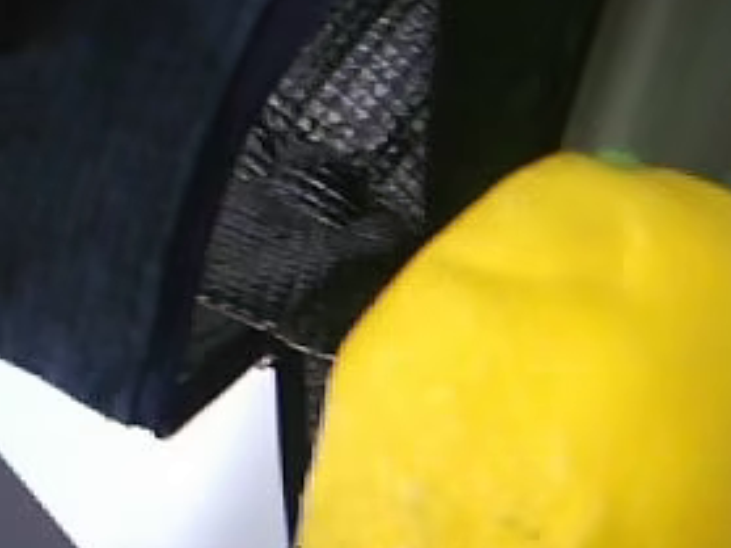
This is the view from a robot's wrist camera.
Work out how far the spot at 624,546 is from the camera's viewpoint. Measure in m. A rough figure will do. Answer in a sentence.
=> The estimated depth of the spot at 624,546 from the camera is 0.10 m.
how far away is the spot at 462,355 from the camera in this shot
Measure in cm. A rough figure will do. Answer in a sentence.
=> From the lens, the spot at 462,355 is about 10 cm away.
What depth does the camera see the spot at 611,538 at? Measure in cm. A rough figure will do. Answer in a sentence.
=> The spot at 611,538 lies at roughly 10 cm from the camera.
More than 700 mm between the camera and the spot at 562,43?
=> no
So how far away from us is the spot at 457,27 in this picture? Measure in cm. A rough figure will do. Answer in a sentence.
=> The spot at 457,27 sits 29 cm from the camera.
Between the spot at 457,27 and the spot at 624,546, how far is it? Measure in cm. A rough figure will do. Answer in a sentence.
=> The segment joining the spot at 624,546 and the spot at 457,27 has a length of 20 cm.
